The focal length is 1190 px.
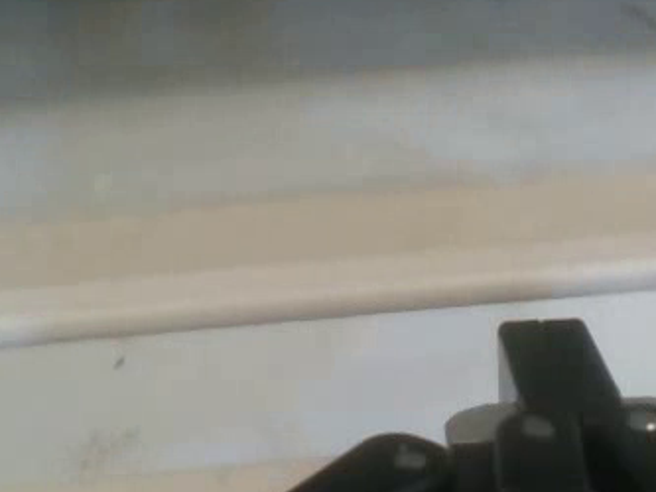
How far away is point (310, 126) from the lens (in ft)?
1.30

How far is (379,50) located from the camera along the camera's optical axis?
1.329 ft

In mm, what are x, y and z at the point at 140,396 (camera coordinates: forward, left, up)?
(366, 57, -46)

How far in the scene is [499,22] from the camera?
0.41 m

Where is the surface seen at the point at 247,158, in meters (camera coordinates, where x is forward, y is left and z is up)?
(0.391, 0.027, 0.029)

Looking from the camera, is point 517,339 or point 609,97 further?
point 609,97

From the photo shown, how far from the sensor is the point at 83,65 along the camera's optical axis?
40.7cm

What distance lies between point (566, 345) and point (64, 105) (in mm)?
275

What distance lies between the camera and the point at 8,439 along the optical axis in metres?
0.36

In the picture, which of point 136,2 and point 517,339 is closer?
point 517,339

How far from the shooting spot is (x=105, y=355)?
37.2cm

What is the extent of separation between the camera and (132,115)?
39.9 cm

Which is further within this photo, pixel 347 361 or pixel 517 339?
pixel 347 361

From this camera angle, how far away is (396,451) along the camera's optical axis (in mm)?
134

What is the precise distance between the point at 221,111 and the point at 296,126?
1.02 inches

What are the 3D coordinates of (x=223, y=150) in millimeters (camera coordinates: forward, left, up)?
(392, 35, 32)

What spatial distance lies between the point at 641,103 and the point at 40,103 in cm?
20.1

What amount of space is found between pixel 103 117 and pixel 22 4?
2.16 inches

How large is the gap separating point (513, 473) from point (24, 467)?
26.3 centimetres

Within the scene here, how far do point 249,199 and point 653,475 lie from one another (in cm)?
26.7

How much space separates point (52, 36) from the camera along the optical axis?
411 millimetres
